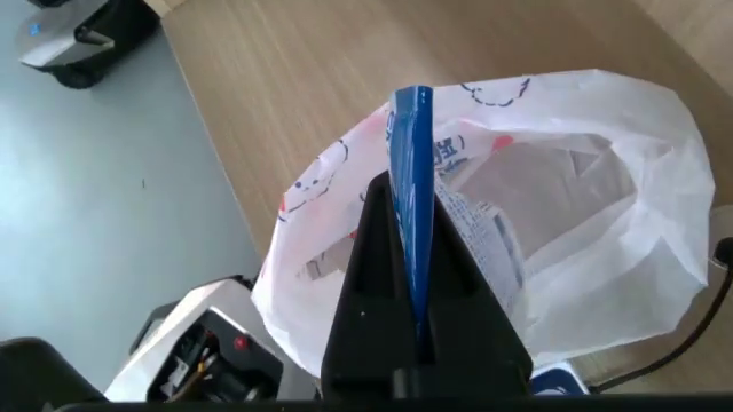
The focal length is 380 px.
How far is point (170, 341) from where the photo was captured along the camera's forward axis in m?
0.966

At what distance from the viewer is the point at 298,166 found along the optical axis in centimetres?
45.9

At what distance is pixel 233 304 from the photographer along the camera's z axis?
0.988 metres

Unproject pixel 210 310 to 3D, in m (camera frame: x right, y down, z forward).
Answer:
(-0.404, 0.285, 0.982)

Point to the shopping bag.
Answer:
[606,239]

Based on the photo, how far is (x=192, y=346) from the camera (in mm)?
986

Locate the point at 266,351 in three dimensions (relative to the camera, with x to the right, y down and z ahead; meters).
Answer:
(-0.247, 0.380, 0.948)

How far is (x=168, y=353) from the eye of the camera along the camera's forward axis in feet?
3.166

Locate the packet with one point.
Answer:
[414, 149]

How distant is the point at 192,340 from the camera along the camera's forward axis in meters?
0.989

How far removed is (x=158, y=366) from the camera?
3.154 ft

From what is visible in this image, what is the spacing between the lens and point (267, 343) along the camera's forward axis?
3.110 ft
